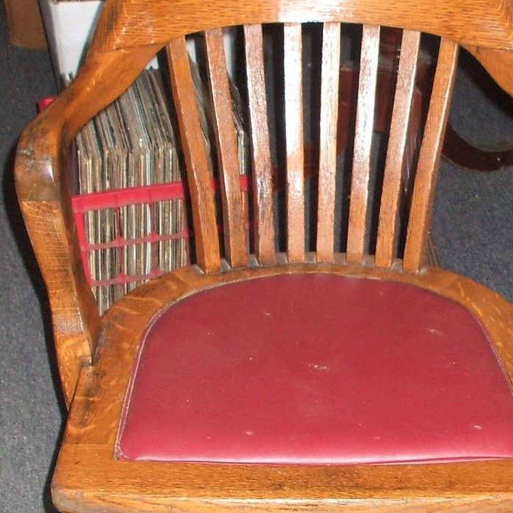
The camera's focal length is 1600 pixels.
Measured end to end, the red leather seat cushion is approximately 0.38 m.
